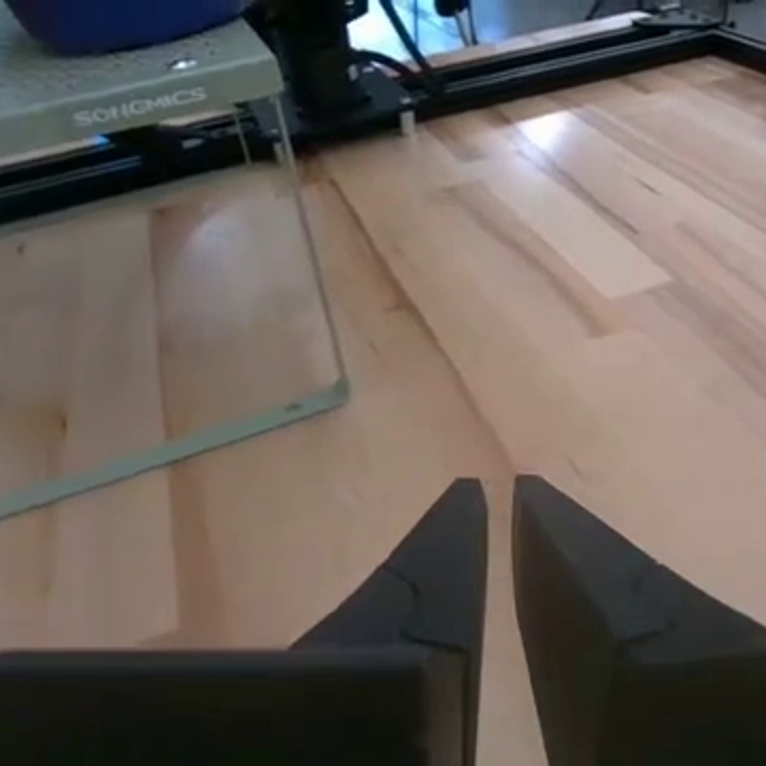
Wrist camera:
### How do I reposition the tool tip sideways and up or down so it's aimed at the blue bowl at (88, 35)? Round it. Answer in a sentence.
In its own frame, the gripper should go toward the blue bowl at (88, 35) by 0.14 meters to the left and 0.09 meters up.

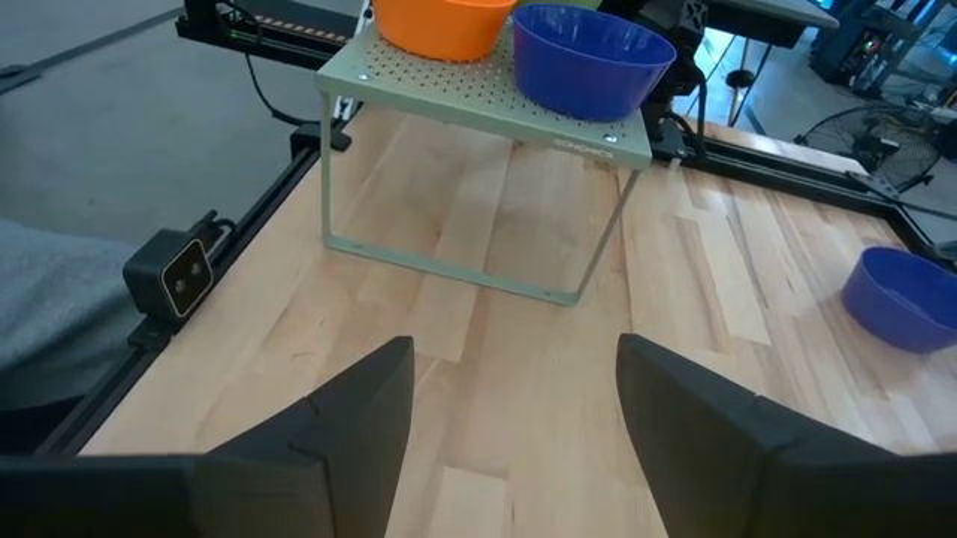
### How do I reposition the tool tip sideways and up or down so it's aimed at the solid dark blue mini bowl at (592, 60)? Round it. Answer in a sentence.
In its own frame, the gripper should go toward the solid dark blue mini bowl at (592, 60) by 0.06 meters to the right and 0.07 meters up.

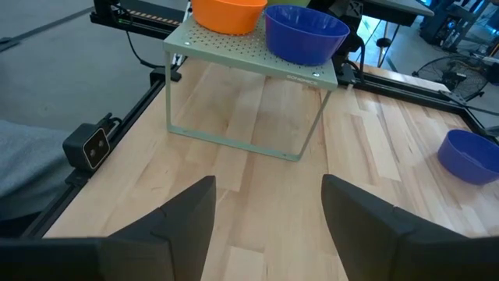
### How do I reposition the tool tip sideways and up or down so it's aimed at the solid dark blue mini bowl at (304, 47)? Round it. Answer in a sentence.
In its own frame, the gripper should go toward the solid dark blue mini bowl at (304, 47) by 0.06 meters to the right and 0.06 meters up.

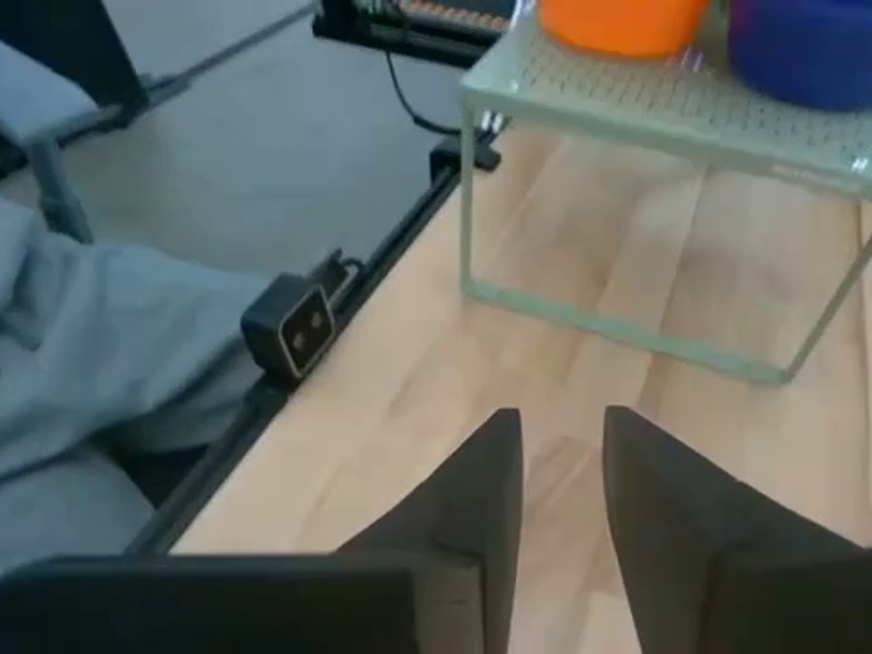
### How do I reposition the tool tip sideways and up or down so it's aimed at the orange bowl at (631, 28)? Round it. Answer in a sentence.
In its own frame, the gripper should go toward the orange bowl at (631, 28) by 0.05 meters to the right and 0.10 meters up.

